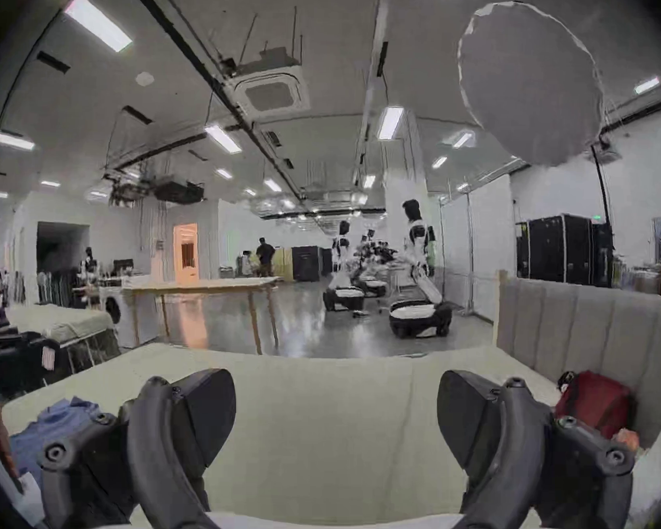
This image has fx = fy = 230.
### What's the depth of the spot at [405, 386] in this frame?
It's about 71.7 cm away.

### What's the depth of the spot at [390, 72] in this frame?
It's about 385.4 cm away.

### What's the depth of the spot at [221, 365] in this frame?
It's about 92.3 cm away.

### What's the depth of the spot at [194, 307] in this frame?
It's about 476.5 cm away.

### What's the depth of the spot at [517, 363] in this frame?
It's about 67.7 cm away.

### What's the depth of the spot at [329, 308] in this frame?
It's about 383.0 cm away.

